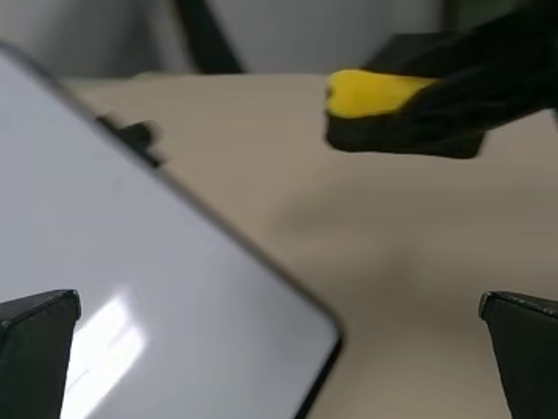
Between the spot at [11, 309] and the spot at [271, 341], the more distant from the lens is the spot at [271, 341].
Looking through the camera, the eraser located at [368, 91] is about 24.8 centimetres away.
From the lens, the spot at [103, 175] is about 24.9 centimetres away.
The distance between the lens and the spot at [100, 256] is 22.2 centimetres.
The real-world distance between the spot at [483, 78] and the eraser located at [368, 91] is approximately 4.4 centimetres.
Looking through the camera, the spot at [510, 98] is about 22.5 centimetres away.
